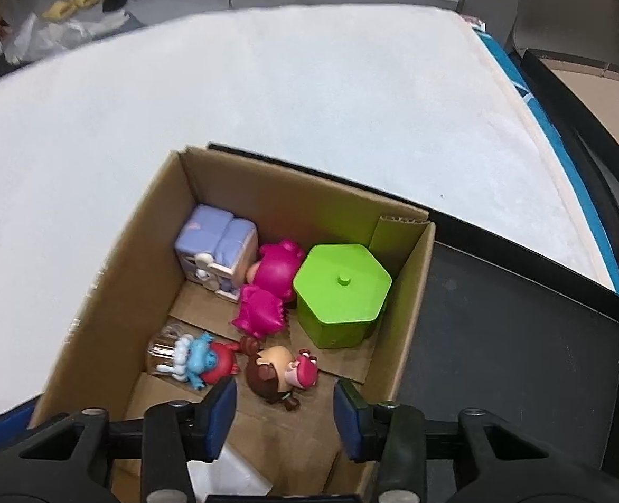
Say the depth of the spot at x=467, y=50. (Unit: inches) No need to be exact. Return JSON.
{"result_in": 17}
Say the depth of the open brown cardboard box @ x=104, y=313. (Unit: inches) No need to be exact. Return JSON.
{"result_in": 7}
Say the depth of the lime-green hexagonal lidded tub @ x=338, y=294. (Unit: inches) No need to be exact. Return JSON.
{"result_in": 9}
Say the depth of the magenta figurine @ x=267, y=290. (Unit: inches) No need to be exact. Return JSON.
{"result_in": 10}
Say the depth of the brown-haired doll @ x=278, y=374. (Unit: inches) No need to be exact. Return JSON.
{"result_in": 9}
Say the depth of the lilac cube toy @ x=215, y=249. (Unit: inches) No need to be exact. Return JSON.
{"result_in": 9}
